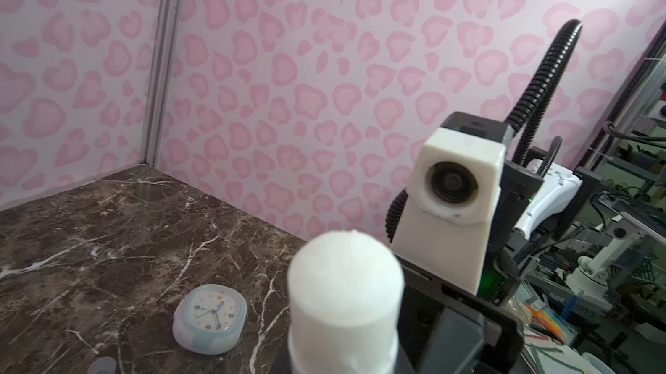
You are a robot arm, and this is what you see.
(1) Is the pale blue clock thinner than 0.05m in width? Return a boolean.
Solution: false
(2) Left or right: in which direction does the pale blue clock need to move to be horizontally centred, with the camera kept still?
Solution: right
